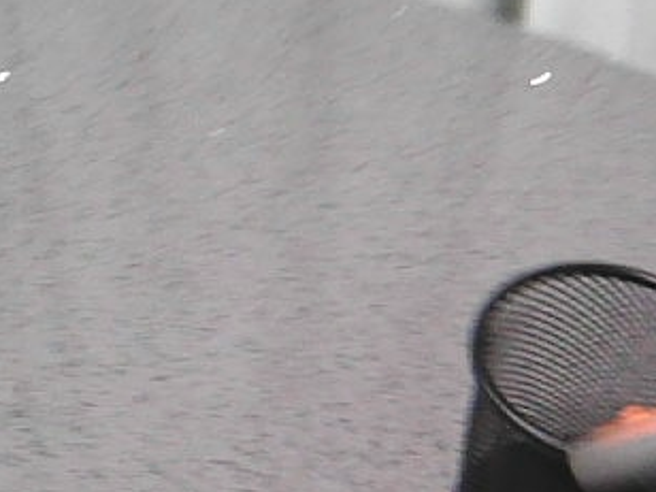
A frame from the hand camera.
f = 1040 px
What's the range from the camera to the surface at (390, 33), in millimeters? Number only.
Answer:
659
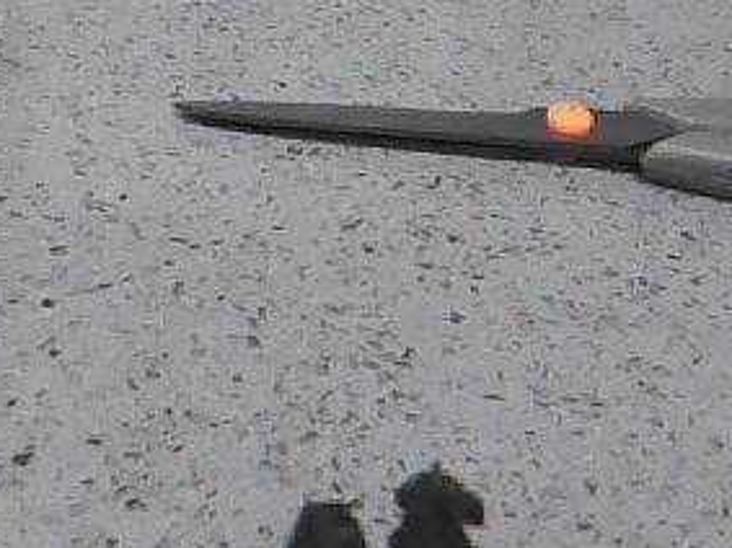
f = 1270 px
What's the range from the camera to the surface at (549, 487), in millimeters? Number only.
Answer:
190
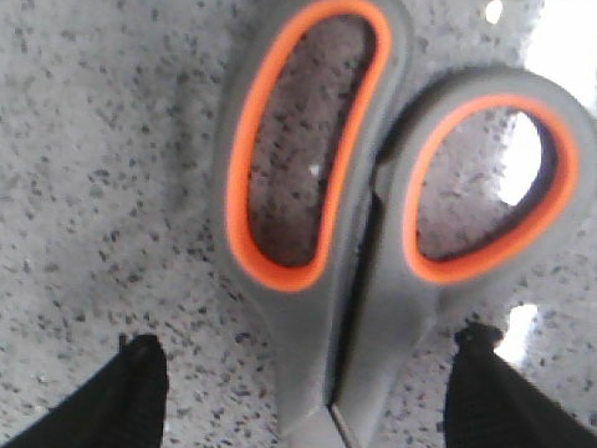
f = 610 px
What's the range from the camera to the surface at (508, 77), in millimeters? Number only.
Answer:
125
